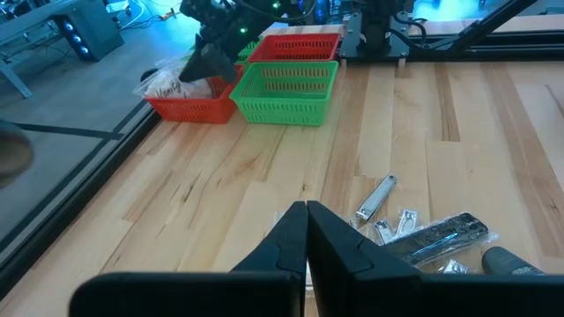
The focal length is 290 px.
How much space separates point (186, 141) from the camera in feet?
1.540

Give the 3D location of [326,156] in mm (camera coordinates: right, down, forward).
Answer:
(59, -7, 396)

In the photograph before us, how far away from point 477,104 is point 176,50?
9.912 feet

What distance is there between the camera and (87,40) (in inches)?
115.45

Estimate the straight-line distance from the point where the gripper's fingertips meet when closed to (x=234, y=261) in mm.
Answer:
227

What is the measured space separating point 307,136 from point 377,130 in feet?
0.338

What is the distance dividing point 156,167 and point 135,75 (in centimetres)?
265.0

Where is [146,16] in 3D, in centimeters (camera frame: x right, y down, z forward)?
(-183.9, -194.6, 379.5)

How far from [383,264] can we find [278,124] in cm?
41.0

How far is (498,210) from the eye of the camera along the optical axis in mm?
301

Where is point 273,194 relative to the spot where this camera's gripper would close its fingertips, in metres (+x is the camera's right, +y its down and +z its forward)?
(-0.023, 0.023, 0.256)

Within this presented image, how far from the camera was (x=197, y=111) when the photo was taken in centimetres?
47.5

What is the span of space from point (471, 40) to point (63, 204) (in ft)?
2.232

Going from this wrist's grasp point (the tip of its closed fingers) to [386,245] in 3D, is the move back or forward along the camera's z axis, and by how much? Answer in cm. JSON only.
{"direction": "forward", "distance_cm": 16.2}

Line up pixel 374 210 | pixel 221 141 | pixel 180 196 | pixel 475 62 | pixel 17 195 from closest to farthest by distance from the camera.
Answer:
pixel 374 210 < pixel 180 196 < pixel 221 141 < pixel 475 62 < pixel 17 195

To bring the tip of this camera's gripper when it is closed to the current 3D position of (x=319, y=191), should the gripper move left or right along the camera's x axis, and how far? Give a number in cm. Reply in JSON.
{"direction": "right", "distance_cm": 3.4}

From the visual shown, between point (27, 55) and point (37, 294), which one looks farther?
point (27, 55)

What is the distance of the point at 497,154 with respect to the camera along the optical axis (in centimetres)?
35.3

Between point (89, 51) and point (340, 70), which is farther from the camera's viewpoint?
point (89, 51)

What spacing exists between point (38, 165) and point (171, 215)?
2.181m

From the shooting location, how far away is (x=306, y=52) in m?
0.561

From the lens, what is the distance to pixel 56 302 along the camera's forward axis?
0.306 m

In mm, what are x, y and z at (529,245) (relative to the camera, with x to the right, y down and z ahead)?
(236, 81, 272)

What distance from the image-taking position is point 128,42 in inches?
129.13

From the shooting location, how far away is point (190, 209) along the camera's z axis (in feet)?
1.209

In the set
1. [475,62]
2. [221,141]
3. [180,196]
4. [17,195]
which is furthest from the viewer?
[17,195]

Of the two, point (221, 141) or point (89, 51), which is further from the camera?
point (89, 51)
